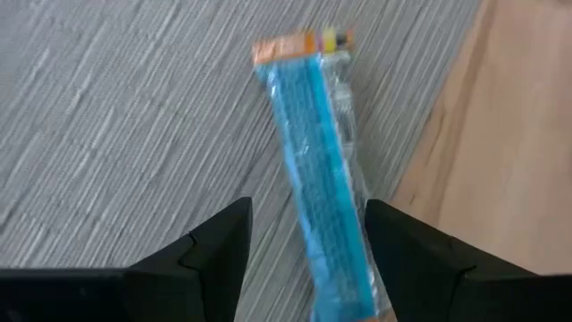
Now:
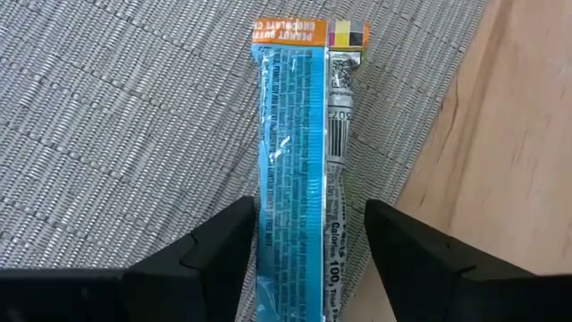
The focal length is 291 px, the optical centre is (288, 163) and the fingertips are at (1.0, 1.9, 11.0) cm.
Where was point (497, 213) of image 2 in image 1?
[478, 208]
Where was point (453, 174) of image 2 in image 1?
[440, 176]
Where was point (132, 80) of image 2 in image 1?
[161, 95]
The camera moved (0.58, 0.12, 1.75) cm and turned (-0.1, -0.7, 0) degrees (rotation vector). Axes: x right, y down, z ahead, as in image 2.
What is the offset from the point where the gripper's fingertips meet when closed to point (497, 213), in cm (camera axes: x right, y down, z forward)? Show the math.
Same point in image 1: (478, 208)
Lens distortion: small
Without the rotation = (478, 208) rotated by (0.1, 0.7, 0) degrees = (483, 208)
Parallax in x = 483 - 497 = -14 px
Pixels from centre = 483 - 288 = 195 px
Depth = (focal length * move right - pixels from centre * move ahead) / parallax = (291 * 0.58 - 195 * 1.75) / (-14) = (168.78 - 341.25) / (-14) = -172.47 / (-14) = 12.3 cm
Right of the camera ≈ 9.0 cm
Down from the camera ≈ 2.1 cm
From the fingertips = (right, down, depth) - fingertips = (9.0, 2.1, 12.3) - (1.0, 1.9, 11.0) = (8.0, 0.2, 1.3) cm
Between the fingers? no
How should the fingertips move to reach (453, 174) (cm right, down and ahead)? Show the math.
Same point in image 1: (440, 176)
Lens distortion: small
Without the rotation = (440, 176) rotated by (0.1, 0.7, 0) degrees = (445, 176)
Parallax in x = 445 - 453 = -8 px, too small to triangulate
Depth ≈ 12.4 cm
Right of the camera = (x - centre x) * depth / focal length = (453 - 288) * 12.4 / 291 = 7.0 cm
Down from the camera = (y - centre y) * depth / focal length = (174 - 163) * 12.4 / 291 = 0.5 cm
From the fingertips = (right, down, depth) - fingertips = (7.0, 0.5, 12.4) - (1.0, 1.9, 11.0) = (6.0, -1.4, 1.4) cm
Between the fingers? no
